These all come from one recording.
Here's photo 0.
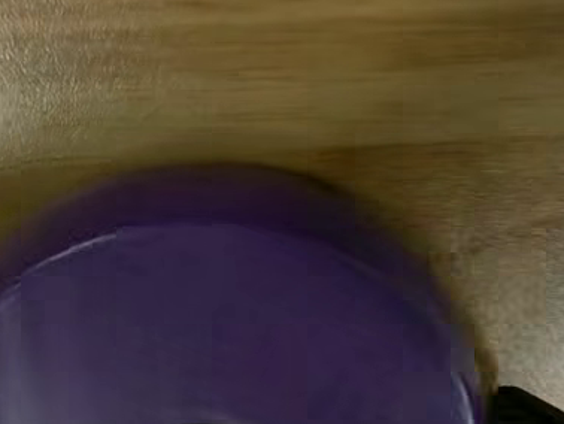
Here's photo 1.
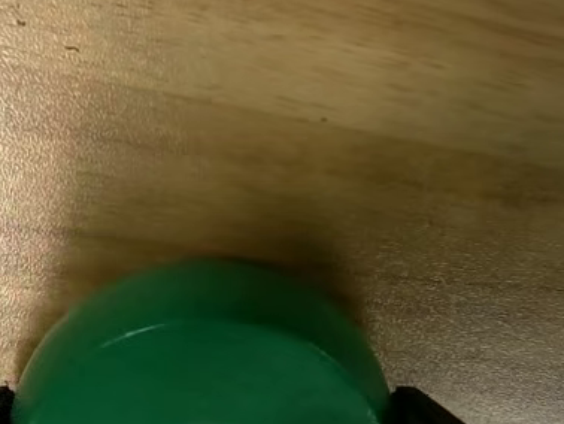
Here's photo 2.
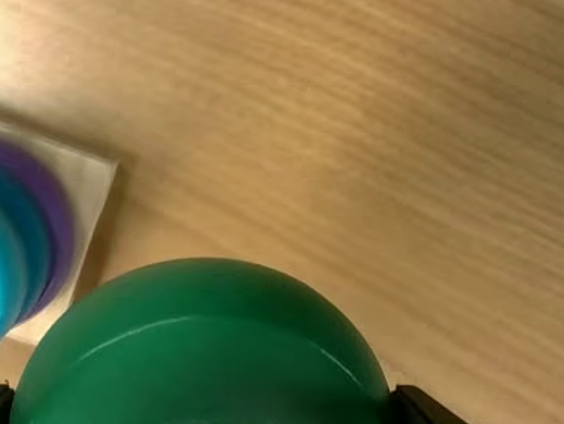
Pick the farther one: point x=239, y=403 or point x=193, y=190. point x=193, y=190
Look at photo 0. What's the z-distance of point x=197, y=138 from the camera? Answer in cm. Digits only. 7.9
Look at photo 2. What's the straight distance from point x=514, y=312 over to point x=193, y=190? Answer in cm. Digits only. 15.4
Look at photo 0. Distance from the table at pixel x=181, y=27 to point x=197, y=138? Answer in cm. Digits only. 1.5
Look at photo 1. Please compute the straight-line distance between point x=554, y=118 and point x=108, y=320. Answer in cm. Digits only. 7.2
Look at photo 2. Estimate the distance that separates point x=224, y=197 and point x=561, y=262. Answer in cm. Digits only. 15.1
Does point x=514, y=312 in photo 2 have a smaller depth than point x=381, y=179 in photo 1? no
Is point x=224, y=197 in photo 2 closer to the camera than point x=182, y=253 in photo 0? no
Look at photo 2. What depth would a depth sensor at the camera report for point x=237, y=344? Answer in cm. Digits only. 7.9
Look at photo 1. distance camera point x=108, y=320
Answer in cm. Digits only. 7.4
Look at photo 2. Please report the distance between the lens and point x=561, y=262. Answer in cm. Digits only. 27.1
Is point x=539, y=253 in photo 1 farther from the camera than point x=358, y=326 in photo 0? yes
